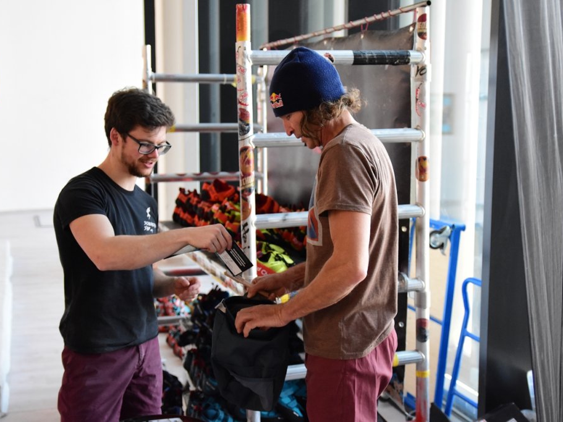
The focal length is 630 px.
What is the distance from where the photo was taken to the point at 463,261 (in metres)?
3.21

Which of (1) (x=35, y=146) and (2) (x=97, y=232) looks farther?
(1) (x=35, y=146)

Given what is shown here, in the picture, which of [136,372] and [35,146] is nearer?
[136,372]

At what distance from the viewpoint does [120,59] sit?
10.7m

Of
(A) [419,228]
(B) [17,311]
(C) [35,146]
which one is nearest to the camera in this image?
(A) [419,228]

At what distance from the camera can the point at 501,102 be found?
101 inches

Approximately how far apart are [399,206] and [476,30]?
1.21 meters

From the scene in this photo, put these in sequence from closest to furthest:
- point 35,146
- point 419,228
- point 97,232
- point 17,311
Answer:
point 97,232 < point 419,228 < point 17,311 < point 35,146

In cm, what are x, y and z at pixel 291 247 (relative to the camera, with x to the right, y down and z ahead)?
(5, 18, 302)

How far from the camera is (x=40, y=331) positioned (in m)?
4.97

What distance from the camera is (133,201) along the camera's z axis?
2.12 m

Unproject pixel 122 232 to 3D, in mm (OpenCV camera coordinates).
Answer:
(-508, 69, 2009)

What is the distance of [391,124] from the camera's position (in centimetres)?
253

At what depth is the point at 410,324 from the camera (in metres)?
3.61

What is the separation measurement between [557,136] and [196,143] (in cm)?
659

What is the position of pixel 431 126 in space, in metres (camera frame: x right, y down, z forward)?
(0.80, -0.45, 3.35)

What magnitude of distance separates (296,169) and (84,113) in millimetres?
7818

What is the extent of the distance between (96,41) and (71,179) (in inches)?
360

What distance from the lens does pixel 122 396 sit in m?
2.11

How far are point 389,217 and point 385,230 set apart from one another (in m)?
0.03

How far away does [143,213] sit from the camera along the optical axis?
2148mm

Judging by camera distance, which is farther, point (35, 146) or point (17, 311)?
point (35, 146)

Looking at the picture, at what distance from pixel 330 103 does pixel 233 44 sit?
11.2ft
